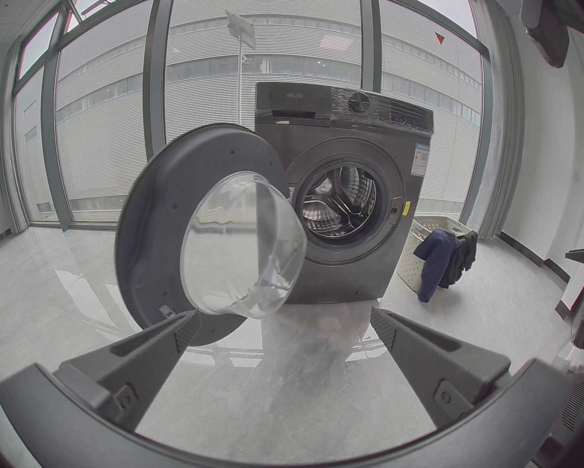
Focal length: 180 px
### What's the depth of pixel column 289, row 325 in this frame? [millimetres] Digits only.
707

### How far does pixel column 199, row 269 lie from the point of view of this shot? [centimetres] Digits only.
25.2

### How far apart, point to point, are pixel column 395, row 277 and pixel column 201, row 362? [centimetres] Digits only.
105.5

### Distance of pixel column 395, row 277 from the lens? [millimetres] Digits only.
994

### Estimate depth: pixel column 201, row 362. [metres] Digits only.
0.518

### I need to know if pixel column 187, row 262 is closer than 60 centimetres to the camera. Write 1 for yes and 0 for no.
1

